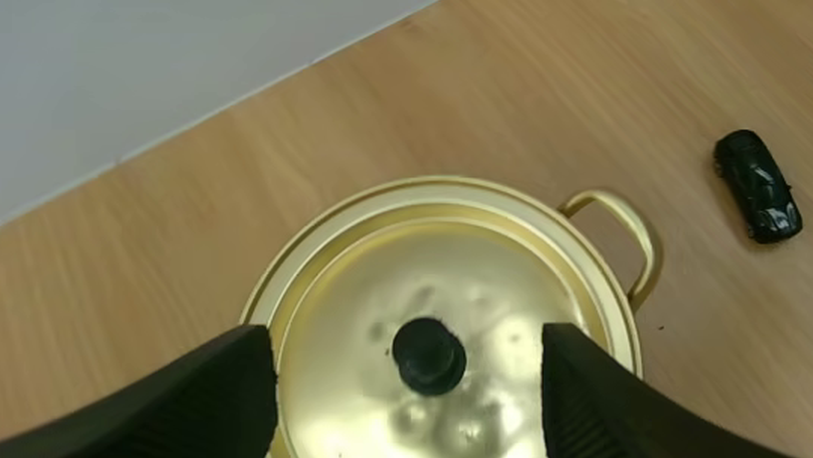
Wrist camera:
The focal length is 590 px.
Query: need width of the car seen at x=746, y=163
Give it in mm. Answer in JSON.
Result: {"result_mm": 29}
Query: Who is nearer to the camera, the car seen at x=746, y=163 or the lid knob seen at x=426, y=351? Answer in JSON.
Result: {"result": "lid knob"}
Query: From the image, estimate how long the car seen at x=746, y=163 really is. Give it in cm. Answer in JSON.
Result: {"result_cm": 6.6}
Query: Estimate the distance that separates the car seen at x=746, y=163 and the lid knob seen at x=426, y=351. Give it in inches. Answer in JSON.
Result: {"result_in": 8.8}
